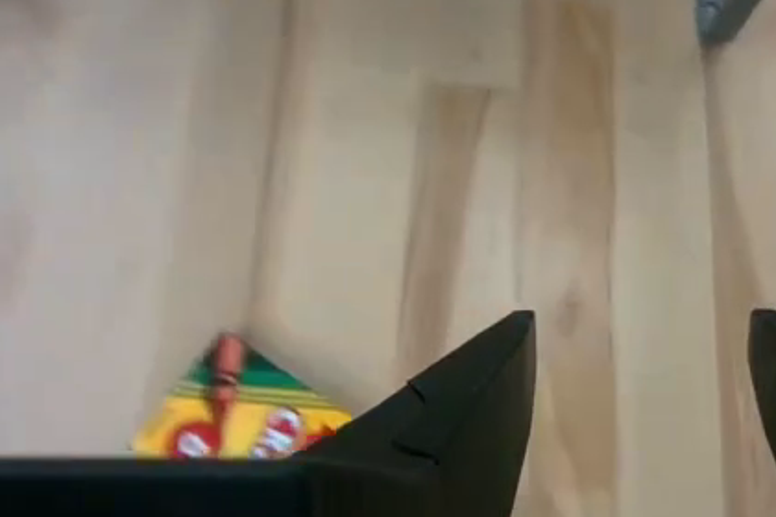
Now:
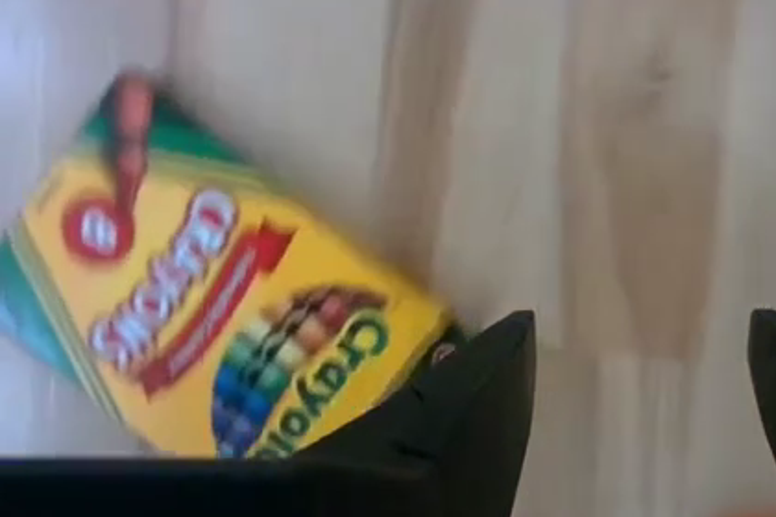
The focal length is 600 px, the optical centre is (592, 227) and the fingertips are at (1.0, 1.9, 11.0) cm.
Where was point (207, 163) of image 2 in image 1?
[281, 392]
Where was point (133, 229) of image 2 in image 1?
[221, 443]
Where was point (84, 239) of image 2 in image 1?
[181, 454]
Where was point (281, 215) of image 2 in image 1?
[334, 421]
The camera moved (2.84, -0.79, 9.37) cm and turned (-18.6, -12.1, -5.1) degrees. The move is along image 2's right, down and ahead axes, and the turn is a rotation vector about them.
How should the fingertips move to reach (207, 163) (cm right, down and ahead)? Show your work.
In image 1: (281, 392)
Lens distortion: small
Without the rotation = (281, 392) rotated by (18.6, 12.1, 5.1) degrees = (431, 168)
Disparity in x = 431 − 207 = 224 px
Pixels from centre = 431 − 592 = -161 px
Depth = (focal length × move right − pixels from centre × move ahead) / disparity = (600 × 2.84 − (-161) × 9.37) / 224 = (1704 − (-1508.57)) / 224 = 3212.57 / 224 = 14.3 cm
Right of the camera = (x − centre x) × depth / focal length = (207 − 592) × 14.3 / 600 = -9.2 cm
Down from the camera = (y − centre y) × depth / focal length = (163 − 227) × 14.3 / 600 = -1.5 cm
Offset = (right, down, depth) − fingertips = (-9.2, -1.5, 14.3) − (1.0, 1.9, 11.0) = (-10.2, -3.4, 3.3) cm
If I closed now, would that point be between the fingertips? no
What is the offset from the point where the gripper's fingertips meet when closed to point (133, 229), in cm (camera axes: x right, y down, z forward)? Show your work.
In image 1: (221, 443)
Lens distortion: small
Without the rotation = (221, 443) rotated by (18.6, 12.1, 5.1) degrees = (385, 206)
Disparity in x = 385 − 133 = 252 px
Pixels from centre = 385 − 592 = -207 px
Depth = (focal length × move right − pixels from centre × move ahead) / disparity = (600 × 2.84 − (-207) × 9.37) / 252 = (1704 − (-1939.59)) / 252 = 3643.59 / 252 = 14.5 cm
Right of the camera ≈ -11.3 cm
Down from the camera ≈ 0.1 cm
Offset = (right, down, depth) − fingertips = (-11.3, 0.1, 14.5) − (1.0, 1.9, 11.0) = (-12.3, -1.8, 3.5) cm
If I closed now, would that point be between the fingertips? no
